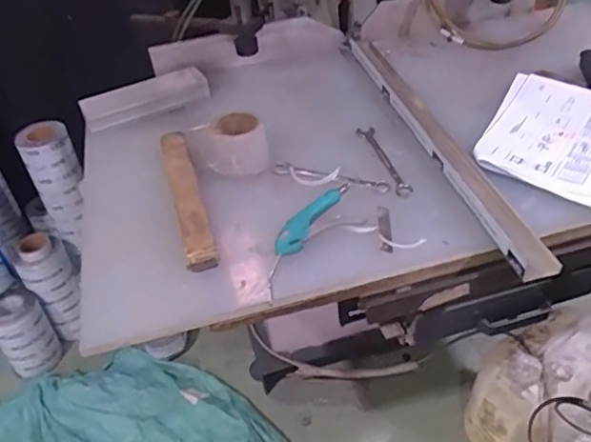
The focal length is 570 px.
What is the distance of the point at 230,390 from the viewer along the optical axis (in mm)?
1760

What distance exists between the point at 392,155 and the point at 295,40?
446 mm

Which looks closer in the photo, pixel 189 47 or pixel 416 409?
pixel 189 47

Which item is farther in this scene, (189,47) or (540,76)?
(189,47)

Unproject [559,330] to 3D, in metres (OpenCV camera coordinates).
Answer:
(0.610, 0.253, 1.327)

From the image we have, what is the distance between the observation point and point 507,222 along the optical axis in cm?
81.5

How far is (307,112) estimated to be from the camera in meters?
1.283

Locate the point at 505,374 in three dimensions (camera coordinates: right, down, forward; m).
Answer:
(0.463, 0.339, 1.263)

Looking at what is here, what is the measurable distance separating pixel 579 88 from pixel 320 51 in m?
0.541

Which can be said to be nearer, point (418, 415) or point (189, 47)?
point (189, 47)

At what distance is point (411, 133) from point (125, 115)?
570 mm

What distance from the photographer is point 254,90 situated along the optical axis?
1.260 m

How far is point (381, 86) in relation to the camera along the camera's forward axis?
1192mm

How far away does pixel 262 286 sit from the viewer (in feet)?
2.535

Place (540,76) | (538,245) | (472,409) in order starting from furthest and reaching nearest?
(472,409), (540,76), (538,245)

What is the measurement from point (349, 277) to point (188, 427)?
1131 mm

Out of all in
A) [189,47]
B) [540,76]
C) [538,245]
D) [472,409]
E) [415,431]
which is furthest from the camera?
[415,431]

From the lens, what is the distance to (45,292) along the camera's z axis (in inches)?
72.69

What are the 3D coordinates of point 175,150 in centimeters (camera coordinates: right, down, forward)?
(-21.5, -12.6, 103.3)

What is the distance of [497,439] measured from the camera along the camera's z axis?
1.401m

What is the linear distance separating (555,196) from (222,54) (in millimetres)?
727

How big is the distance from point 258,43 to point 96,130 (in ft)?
1.278

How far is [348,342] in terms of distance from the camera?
1.733 meters
